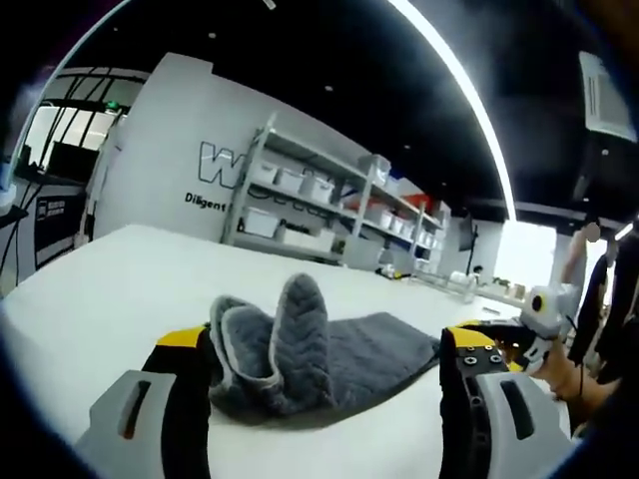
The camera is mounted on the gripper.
[request] Give me the range from the camera to point x=428, y=311.
[reply] 65.0 centimeters
[request] Point x=214, y=114 from point x=392, y=287, distance?
[reply] 265.8 centimeters
[request] Does point x=410, y=320 fall at a range of less than 100 centimeters from the camera? (Y/N)
[reply] Y
[request] how far is point x=319, y=158 from point x=342, y=305 in real life
[reply] 229.8 centimeters
[request] Is point x=214, y=114 at a shallower depth than point x=331, y=154? (Y/N)
[reply] Y
[request] quick q: point x=319, y=158 under 130 centimeters from the cam? (Y/N)
[reply] N
[request] Is it point x=342, y=305 or point x=392, y=287 that's closer to the camera?
[reply] Point x=342, y=305
